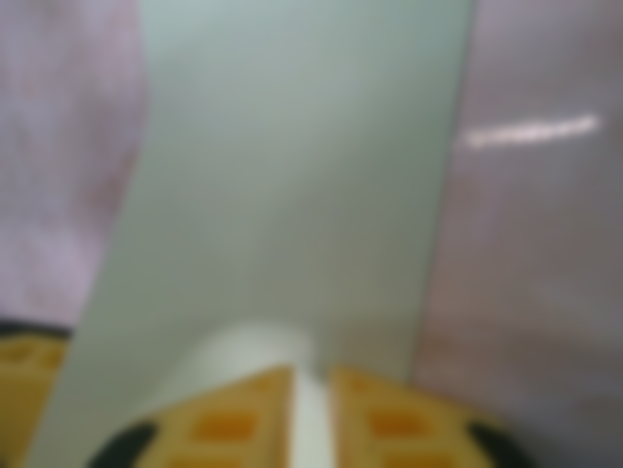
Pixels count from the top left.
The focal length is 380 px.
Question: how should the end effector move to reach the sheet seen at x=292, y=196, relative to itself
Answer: 0.005 m to the left, 0.043 m up, 0.013 m forward

